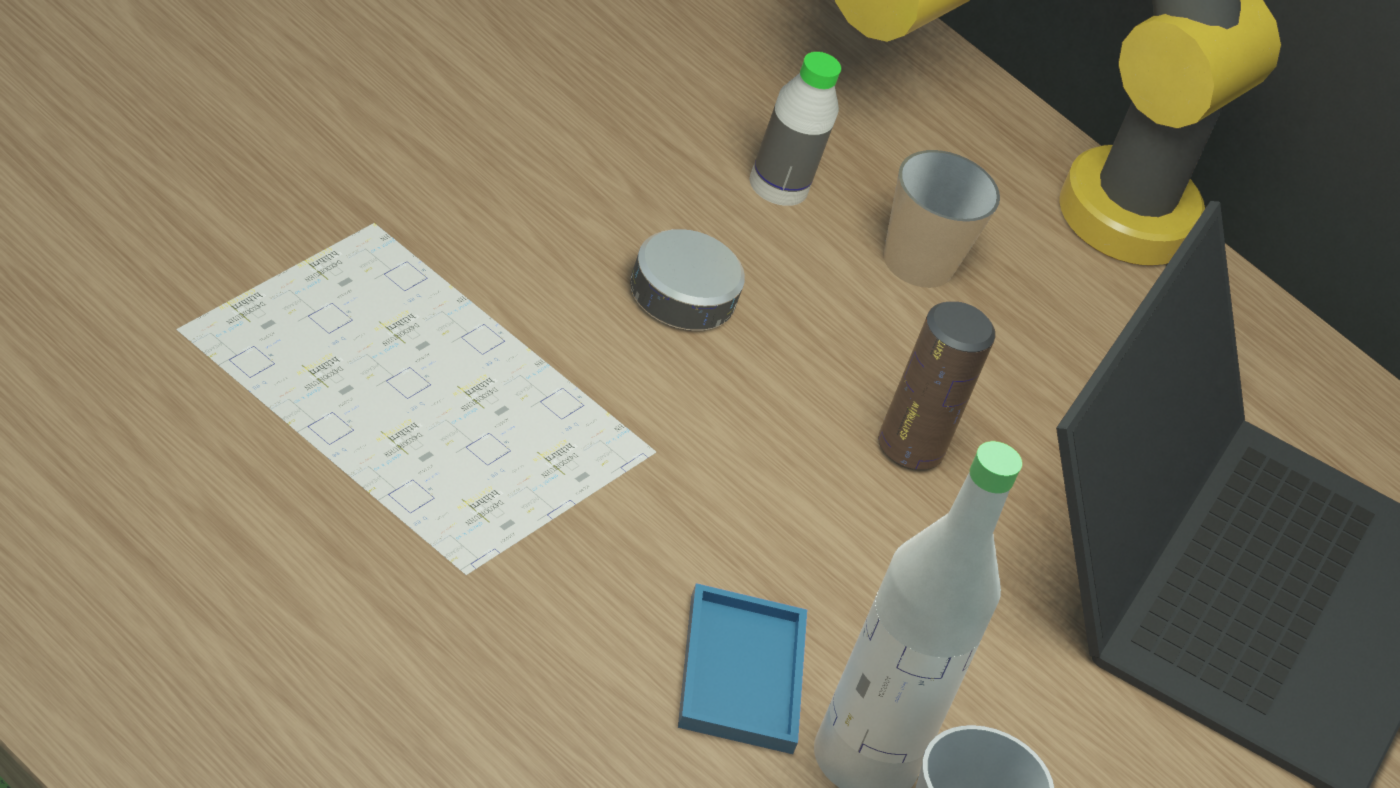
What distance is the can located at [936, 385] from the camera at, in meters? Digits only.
2.73

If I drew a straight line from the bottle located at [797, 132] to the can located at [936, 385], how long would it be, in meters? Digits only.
0.30

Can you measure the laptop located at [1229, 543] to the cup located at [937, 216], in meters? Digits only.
0.34

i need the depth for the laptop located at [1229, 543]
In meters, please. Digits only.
2.80

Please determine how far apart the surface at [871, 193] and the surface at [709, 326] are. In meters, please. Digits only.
0.25

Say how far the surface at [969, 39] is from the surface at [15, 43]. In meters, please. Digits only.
0.92

